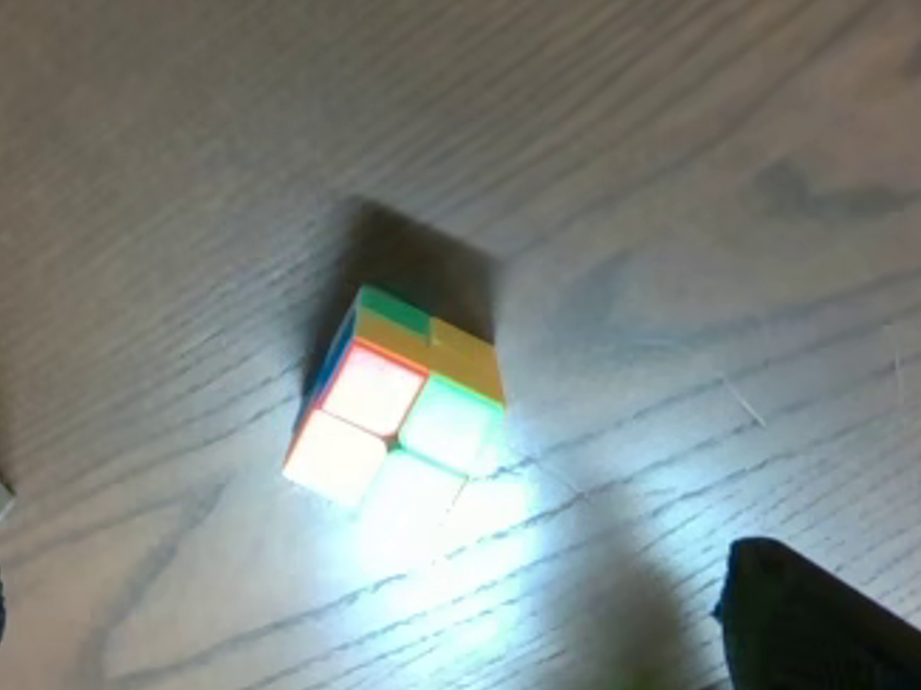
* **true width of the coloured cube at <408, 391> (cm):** 5.2
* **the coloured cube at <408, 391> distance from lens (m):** 0.262
